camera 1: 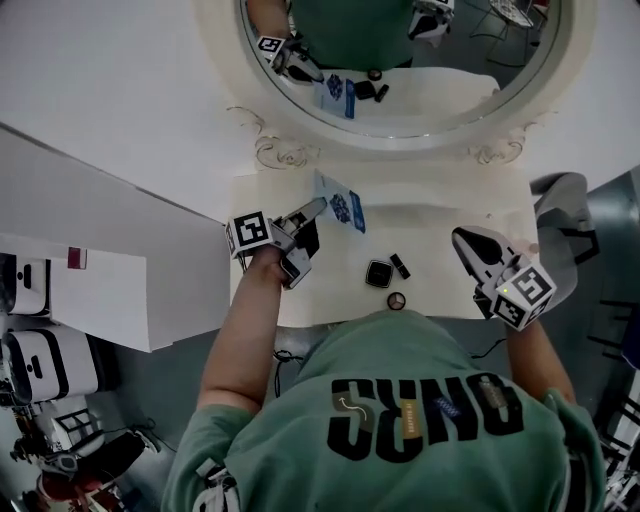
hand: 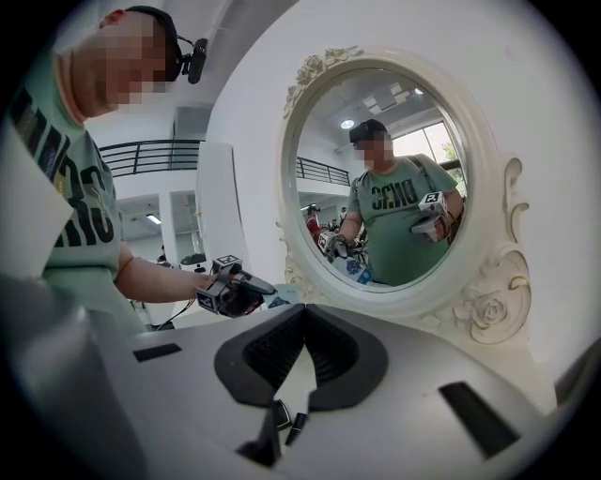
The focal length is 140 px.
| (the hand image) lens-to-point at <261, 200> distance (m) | 0.666 |
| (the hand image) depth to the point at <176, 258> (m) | 2.217 |
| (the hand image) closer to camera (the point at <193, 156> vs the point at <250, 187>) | point at <250, 187> |
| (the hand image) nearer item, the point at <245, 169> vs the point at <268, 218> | point at <268, 218> |
